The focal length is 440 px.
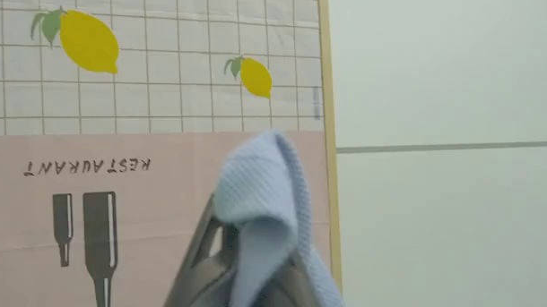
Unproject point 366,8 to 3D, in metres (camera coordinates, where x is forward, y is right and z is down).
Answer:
(1.012, 0.204, -0.324)

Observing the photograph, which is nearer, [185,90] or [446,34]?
[185,90]

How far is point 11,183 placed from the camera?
57.2cm

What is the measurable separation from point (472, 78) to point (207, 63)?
0.713 meters

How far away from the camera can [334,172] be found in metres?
0.803

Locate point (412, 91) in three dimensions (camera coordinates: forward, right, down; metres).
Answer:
(1.050, 0.318, -0.143)

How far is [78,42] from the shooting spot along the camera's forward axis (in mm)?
660

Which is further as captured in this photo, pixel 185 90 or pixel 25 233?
pixel 185 90

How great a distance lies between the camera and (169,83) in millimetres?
713

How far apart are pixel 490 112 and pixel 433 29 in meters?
0.259

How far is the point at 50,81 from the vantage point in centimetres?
63.7

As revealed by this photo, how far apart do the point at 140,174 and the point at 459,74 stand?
0.830 meters

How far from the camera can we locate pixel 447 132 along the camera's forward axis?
3.562 ft

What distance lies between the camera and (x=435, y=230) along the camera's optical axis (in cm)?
104.4

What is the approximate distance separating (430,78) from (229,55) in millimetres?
544

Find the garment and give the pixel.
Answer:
(270, 194)

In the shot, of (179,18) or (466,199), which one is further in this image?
(466,199)

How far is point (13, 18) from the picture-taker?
62.5 cm
